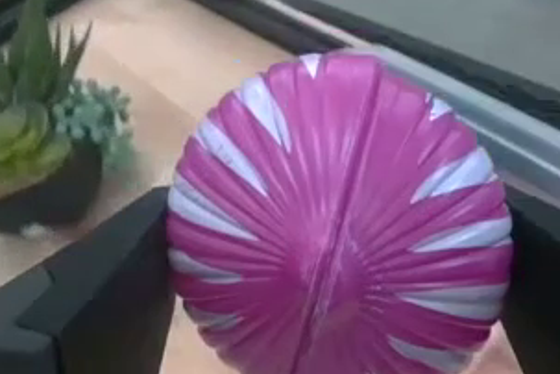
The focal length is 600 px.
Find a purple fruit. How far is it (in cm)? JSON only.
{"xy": [339, 228], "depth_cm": 8.2}
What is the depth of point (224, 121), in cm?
9.1
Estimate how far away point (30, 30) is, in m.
0.373
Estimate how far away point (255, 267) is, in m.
0.084
